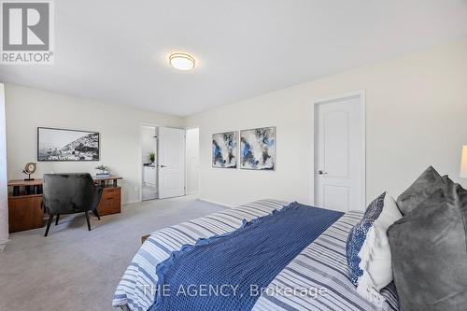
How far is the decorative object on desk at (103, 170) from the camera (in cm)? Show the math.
Opposite edges: (95, 171), (110, 171)
Real size ≈ 30.6 cm
Size in the image = 110 − 95 = 15 px
Focal length ≈ 200 px
Distance = focal length × real size / size in the image = 200 × 30.6 / 15 = 408.0 cm
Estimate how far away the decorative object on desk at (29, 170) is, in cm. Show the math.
Opposite edges: (31, 162), (26, 180)
Real size ≈ 32.9 cm
Size in the image = √((31 − 26)² + (180 − 162)²) = 19 px
Distance = focal length × real size / size in the image = 200 × 32.9 / 19 = 346.3 cm
